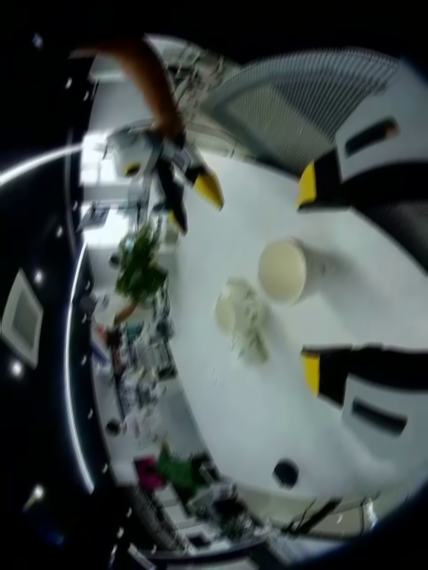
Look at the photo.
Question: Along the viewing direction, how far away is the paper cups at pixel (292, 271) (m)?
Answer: 0.212 metres

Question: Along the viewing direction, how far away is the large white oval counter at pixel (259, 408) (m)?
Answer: 0.383 metres

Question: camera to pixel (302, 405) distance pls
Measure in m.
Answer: 0.266 metres

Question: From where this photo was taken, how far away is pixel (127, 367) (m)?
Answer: 4.521 metres

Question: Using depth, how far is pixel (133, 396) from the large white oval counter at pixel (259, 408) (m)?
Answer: 4.838 metres

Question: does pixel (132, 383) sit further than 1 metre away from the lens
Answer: Yes

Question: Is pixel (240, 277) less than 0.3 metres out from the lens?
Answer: No

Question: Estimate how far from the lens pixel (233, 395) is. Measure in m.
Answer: 0.497 metres

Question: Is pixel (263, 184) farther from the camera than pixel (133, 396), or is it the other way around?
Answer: Pixel (133, 396)

